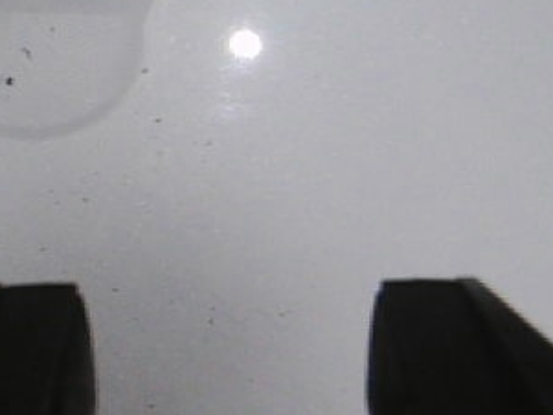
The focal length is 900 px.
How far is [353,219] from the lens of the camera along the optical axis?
1.247 feet

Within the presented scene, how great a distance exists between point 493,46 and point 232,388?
0.201m

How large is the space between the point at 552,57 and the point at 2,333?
374 mm

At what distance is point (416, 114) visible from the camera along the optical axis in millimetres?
405

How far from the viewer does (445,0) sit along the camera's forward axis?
43.1 cm

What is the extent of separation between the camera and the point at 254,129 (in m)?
0.387

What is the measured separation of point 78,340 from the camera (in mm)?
107

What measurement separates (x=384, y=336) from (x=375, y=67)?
1.027 feet

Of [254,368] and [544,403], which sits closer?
[544,403]

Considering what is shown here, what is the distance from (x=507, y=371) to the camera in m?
0.098

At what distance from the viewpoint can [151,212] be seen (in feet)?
1.197

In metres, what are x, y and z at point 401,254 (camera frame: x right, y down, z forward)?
(0.051, 0.019, 0.379)

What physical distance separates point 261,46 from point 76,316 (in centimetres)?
30.9

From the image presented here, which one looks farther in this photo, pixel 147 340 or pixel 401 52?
pixel 401 52

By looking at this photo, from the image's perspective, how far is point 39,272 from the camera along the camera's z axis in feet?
1.140

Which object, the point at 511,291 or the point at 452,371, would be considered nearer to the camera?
the point at 452,371

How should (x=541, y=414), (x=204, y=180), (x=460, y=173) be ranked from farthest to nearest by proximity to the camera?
(x=460, y=173)
(x=204, y=180)
(x=541, y=414)

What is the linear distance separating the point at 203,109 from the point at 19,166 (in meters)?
0.081

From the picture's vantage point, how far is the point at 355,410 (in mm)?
352

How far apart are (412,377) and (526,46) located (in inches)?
14.11

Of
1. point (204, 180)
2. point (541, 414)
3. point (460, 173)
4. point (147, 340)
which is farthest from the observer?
point (460, 173)

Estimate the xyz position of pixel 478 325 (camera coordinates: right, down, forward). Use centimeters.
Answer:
(2.3, 1.3, 10.7)

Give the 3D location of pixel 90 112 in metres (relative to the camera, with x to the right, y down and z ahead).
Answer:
(-0.078, -0.040, 0.376)
